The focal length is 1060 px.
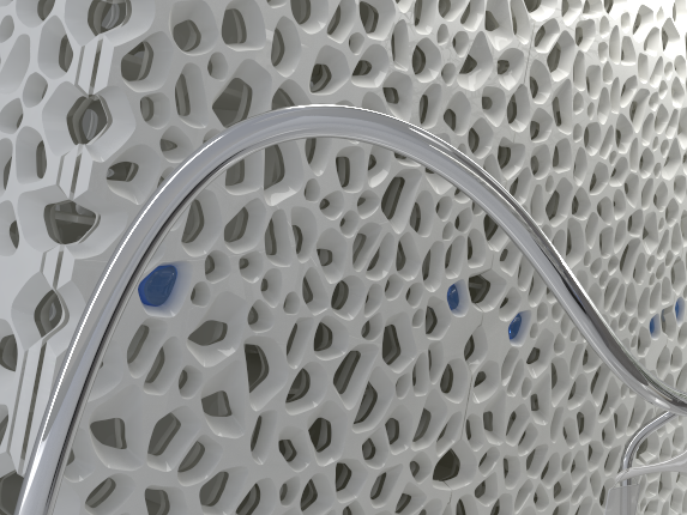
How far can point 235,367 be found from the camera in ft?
10.9

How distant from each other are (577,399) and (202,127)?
2.86m

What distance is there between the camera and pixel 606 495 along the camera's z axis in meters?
5.68

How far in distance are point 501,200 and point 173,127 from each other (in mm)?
1284

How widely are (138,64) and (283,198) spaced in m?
0.60

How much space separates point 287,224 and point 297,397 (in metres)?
0.68

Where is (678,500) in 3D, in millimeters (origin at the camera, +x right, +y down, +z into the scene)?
(2082, 1516, 6480)

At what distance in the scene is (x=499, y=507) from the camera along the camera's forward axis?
4.94 meters

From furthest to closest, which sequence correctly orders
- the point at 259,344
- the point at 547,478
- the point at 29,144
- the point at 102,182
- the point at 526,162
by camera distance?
the point at 547,478 > the point at 526,162 > the point at 259,344 > the point at 29,144 > the point at 102,182

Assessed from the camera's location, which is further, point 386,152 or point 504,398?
point 504,398

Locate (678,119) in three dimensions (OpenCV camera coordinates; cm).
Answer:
(182, -75, 564)

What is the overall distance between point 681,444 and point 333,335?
3470 millimetres

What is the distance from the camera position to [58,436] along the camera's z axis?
179 centimetres

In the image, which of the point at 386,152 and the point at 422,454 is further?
the point at 422,454

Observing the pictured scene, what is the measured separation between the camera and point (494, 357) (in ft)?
14.7

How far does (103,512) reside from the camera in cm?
304

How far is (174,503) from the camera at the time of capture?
325 centimetres

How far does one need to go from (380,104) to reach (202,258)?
3.06 feet

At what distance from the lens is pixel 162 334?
3085 mm

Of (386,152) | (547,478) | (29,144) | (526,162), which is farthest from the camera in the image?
(547,478)

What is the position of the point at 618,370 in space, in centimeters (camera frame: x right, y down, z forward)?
(60, 25, 227)

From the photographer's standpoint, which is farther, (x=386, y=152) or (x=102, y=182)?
(x=386, y=152)

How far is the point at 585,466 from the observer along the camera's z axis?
535cm
